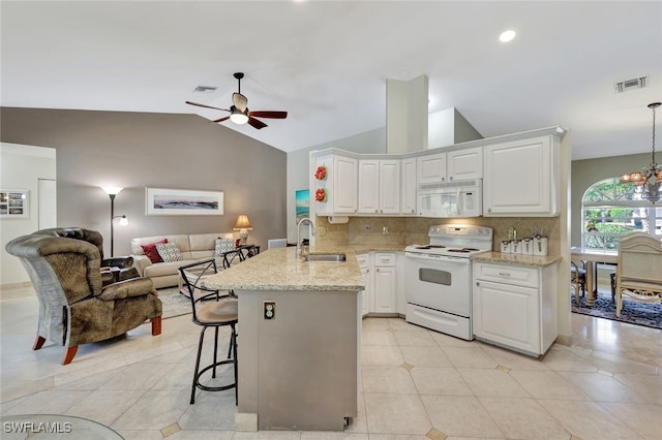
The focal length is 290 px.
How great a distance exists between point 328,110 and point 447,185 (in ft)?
8.51

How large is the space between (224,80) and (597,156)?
313 inches

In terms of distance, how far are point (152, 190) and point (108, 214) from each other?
2.79 ft

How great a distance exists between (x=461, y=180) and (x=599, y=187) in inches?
230

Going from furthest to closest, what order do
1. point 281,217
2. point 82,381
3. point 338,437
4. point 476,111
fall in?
point 281,217 > point 476,111 > point 82,381 > point 338,437

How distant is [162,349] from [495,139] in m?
3.96

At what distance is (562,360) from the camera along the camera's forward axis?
256 centimetres

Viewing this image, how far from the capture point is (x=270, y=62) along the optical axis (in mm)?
3500

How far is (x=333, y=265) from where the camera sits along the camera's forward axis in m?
2.22

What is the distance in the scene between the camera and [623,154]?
20.5 ft

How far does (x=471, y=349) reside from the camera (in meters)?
2.78

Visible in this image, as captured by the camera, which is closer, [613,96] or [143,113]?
[613,96]

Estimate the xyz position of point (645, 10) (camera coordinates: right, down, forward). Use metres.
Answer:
(2.71, -1.80, 2.46)

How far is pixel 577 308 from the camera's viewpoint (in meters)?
4.02

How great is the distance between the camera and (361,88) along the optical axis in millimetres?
4117

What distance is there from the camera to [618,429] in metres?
1.73

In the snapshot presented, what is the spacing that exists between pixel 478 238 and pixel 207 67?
12.9ft

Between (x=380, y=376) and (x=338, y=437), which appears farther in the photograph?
(x=380, y=376)

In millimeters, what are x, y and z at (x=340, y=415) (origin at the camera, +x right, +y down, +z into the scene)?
(58, 1161, 1695)

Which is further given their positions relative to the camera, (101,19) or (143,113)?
(143,113)

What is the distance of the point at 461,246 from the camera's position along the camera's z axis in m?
3.48

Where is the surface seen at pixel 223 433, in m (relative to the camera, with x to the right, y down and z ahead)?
(-0.64, 1.27, 1.70)

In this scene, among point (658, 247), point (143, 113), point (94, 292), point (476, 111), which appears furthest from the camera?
point (143, 113)
